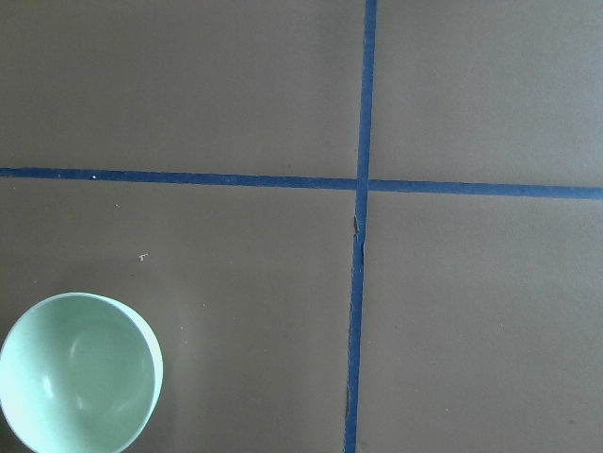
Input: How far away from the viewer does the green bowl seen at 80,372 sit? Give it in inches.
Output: 15.6 inches
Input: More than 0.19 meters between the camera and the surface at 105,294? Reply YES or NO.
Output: YES
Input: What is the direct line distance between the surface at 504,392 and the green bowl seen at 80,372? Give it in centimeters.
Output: 37.6 centimeters
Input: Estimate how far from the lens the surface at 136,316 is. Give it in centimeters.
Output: 36.5 centimeters
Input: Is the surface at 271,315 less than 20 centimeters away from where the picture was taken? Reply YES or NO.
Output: NO
